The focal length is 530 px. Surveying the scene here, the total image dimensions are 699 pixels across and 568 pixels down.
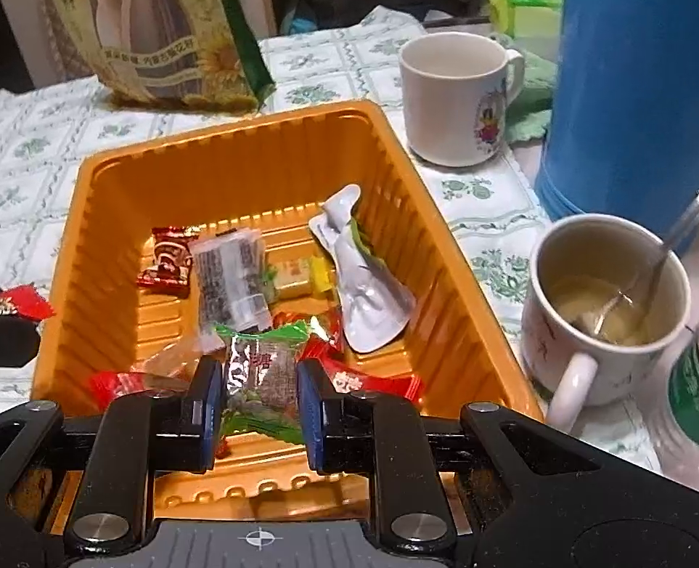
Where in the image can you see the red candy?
[11, 303]

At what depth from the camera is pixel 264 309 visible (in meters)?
0.296

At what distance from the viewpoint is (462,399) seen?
0.792 ft

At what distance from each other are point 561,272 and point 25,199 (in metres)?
0.442

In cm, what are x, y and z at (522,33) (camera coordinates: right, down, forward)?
(18.3, -24.4, 48.6)

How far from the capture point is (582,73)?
0.291 meters

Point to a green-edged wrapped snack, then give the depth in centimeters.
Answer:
(263, 367), 13.3 centimeters

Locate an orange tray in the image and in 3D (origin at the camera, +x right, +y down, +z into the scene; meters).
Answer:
[414, 203], at (0.035, -0.043, 0.290)

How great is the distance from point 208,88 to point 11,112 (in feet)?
1.000

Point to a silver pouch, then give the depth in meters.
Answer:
[361, 275], 0.316 meters

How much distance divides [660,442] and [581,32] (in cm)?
23.0

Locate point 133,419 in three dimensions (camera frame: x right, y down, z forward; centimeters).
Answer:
(-3.4, 2.3, 8.2)

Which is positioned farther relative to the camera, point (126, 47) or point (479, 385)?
point (126, 47)

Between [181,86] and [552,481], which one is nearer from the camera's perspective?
[552,481]

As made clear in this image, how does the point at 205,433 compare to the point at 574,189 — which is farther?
the point at 574,189

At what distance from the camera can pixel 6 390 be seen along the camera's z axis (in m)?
0.291

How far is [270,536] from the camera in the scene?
0.058m

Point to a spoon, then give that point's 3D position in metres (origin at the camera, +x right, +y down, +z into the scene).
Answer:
[681, 224], at (0.174, -0.026, 0.243)

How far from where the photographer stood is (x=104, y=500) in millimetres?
60

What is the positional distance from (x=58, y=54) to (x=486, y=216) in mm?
1136

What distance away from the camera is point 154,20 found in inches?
16.69

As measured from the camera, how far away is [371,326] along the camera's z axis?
311 mm
